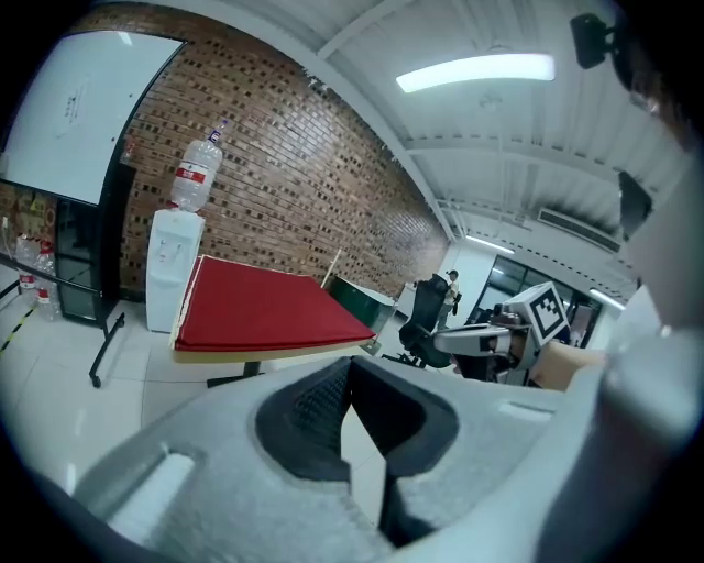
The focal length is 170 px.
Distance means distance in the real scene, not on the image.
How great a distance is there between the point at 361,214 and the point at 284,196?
100.0 cm

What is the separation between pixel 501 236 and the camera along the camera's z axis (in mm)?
3459

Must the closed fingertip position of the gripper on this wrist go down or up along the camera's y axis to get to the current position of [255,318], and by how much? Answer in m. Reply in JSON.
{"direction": "down", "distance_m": 0.059}

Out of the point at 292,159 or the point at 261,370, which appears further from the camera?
the point at 292,159

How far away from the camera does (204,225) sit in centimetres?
95.6

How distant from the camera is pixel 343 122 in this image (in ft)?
4.50

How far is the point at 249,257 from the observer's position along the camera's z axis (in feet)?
4.56

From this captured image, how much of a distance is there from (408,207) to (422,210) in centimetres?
56.0

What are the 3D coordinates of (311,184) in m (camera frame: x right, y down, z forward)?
(-0.389, -0.918, 1.490)

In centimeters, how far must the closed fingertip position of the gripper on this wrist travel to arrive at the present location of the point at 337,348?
44.3

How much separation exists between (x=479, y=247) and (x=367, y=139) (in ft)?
14.30

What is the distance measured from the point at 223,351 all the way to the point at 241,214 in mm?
1333

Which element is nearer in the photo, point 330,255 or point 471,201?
point 330,255

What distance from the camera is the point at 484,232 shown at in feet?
12.47

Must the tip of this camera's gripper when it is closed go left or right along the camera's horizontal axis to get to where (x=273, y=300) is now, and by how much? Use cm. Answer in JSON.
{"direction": "left", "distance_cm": 28.4}

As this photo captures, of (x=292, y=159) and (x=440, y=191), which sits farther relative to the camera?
(x=440, y=191)

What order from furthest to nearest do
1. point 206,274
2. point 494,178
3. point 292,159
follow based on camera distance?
1. point 494,178
2. point 292,159
3. point 206,274

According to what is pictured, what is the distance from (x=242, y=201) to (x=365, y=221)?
4.804ft

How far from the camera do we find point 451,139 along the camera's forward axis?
161.5cm

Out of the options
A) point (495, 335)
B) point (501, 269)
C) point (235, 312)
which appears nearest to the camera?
point (495, 335)

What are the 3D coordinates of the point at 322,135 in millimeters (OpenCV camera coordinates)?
(-279, -1385, 1324)

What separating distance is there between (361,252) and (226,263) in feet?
6.00

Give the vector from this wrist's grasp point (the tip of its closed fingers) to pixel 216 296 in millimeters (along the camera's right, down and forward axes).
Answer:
(-408, 3, 302)

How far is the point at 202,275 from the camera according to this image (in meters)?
0.48

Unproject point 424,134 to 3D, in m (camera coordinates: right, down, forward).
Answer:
(1.031, -2.031, 1.821)

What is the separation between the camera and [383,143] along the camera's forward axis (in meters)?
1.79

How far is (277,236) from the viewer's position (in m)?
1.50
